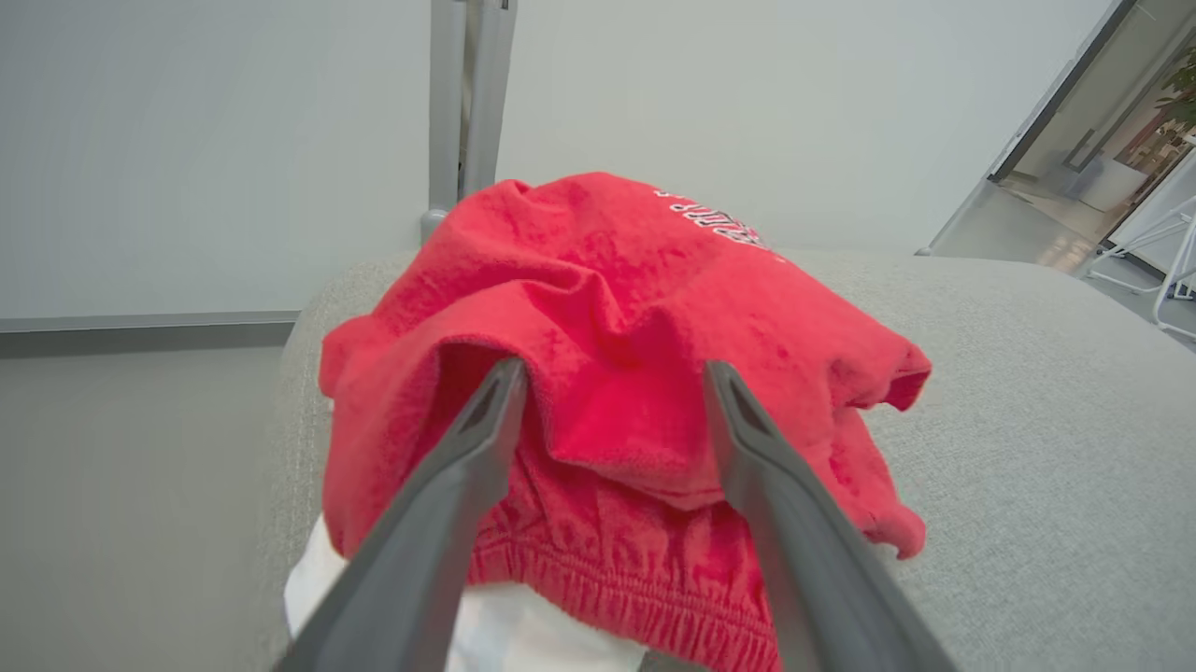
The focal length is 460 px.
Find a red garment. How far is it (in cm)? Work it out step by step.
Location: (583, 273)
Edge pixels: (570, 614), (696, 205)
Span in pixels = sqrt((696 - 570)**2 + (614 - 205)**2) = 428 px
Actual span ~ 13.9 cm
Depth = focal length * actual span / span in pixels = 460 * 13.9 / 428 = 14.9 cm
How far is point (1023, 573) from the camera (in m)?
0.218
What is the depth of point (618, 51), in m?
0.529
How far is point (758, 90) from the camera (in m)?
0.620
